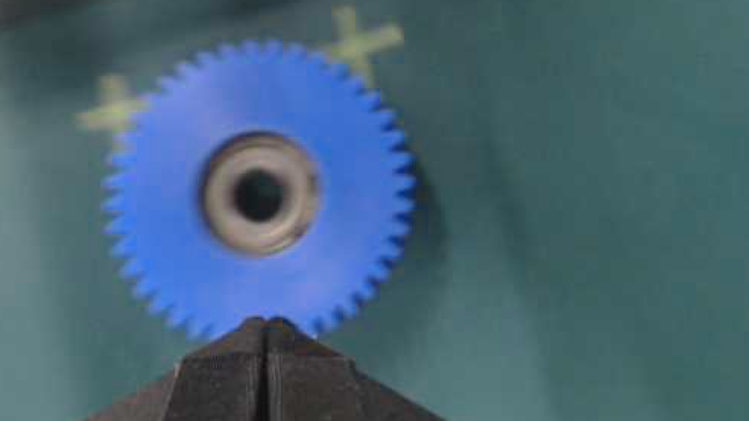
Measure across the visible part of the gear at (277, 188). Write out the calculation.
Physical size ≈ 8.6 cm
Edge pixels: (109, 212), (413, 169)
Size in the image = √((413 − 109)² + (212 − 169)²) = 307 px
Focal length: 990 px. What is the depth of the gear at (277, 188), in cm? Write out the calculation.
Depth = focal length × physical size / size in the image = 990 × 8.6 / 307 = 27.7 cm
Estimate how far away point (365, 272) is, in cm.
26.1
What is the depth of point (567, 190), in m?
0.28
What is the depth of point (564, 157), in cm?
27.7
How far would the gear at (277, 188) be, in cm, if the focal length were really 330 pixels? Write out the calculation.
Depth = focal length × physical size / size in the image = 330 × 8.6 / 307 = 9.2 cm
